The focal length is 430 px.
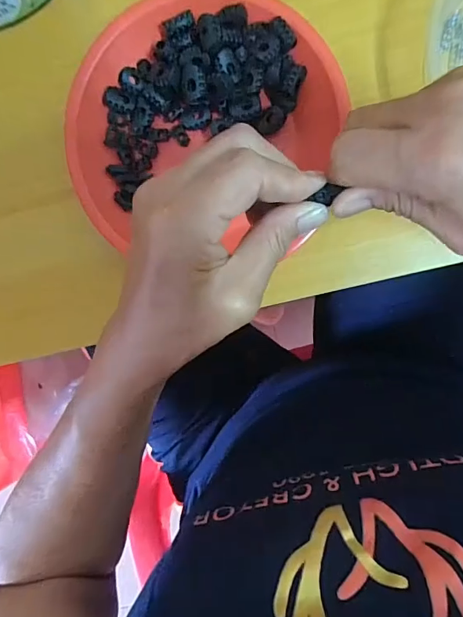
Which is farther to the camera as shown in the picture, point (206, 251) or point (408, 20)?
point (408, 20)

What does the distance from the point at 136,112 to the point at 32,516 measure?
0.280 meters

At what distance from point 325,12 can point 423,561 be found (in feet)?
1.117

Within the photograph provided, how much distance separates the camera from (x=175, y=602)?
0.196 meters

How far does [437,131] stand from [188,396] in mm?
366

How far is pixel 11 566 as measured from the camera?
0.269 meters

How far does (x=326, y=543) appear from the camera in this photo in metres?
0.199

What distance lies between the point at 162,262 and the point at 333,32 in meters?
0.242

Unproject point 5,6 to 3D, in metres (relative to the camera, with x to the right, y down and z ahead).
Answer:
(-0.161, -0.216, 0.302)

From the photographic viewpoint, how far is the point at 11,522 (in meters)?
0.277

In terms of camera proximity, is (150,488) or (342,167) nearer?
(342,167)

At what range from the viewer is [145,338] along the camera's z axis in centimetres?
21.1

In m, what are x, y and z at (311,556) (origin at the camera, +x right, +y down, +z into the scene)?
(0.036, 0.110, 0.196)

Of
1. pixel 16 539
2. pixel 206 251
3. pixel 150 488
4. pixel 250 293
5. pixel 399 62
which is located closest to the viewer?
pixel 206 251

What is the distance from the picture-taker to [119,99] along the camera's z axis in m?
0.306

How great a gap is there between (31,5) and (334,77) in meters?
0.228

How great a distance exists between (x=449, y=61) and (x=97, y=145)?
259 mm

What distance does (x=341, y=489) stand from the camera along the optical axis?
233 millimetres

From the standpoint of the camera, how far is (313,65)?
0.287m

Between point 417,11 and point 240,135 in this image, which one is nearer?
point 240,135

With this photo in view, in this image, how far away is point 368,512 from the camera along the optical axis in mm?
208

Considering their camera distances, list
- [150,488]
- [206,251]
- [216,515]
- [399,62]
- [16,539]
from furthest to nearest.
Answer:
[150,488], [399,62], [16,539], [216,515], [206,251]

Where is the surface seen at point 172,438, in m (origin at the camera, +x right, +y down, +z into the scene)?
(-0.062, 0.136, 0.461)
